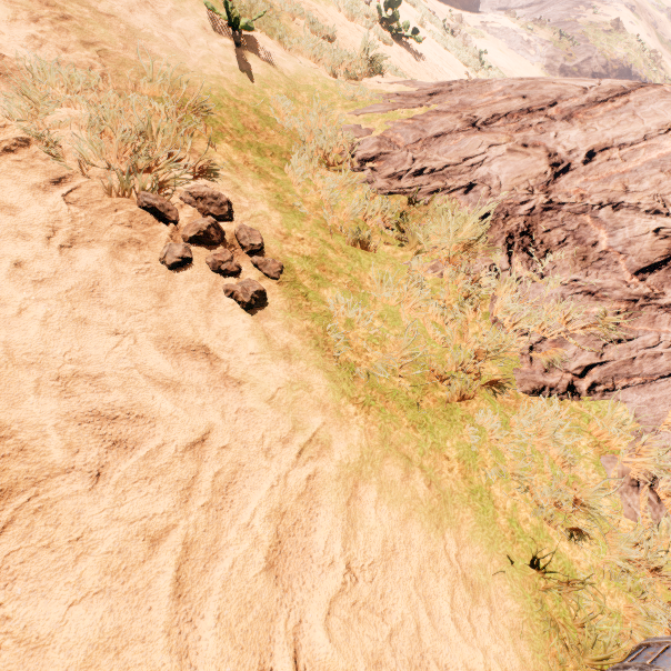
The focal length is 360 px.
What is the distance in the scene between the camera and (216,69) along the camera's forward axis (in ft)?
9.55

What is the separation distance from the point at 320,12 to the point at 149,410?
289 inches

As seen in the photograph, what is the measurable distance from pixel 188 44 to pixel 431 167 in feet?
7.36

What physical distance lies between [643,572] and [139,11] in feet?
16.2

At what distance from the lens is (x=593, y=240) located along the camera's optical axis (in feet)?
7.70

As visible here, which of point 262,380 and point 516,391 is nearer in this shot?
point 262,380

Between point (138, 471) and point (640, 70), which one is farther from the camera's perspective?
point (640, 70)

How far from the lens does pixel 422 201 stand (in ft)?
8.54

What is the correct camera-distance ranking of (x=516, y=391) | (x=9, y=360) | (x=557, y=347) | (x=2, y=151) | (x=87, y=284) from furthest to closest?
(x=557, y=347), (x=516, y=391), (x=2, y=151), (x=87, y=284), (x=9, y=360)

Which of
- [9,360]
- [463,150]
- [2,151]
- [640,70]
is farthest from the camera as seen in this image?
[640,70]

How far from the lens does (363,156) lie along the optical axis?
308 centimetres

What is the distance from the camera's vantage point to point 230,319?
1600mm

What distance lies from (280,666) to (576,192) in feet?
10.0

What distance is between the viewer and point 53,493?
1.00m

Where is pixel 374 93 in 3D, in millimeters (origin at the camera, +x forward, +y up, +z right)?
(3800, 2620, 430)

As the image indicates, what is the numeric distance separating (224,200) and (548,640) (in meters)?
2.42

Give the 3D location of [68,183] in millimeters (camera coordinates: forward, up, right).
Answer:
(1629, 693, -1216)

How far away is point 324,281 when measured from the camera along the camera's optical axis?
6.67 feet

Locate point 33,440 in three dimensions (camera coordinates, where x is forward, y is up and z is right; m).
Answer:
(1.05, -0.30, -0.87)

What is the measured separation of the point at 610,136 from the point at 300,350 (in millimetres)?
2843

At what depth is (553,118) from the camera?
9.02 feet

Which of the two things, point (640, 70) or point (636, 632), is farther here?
point (640, 70)

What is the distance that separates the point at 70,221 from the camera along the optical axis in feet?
4.89
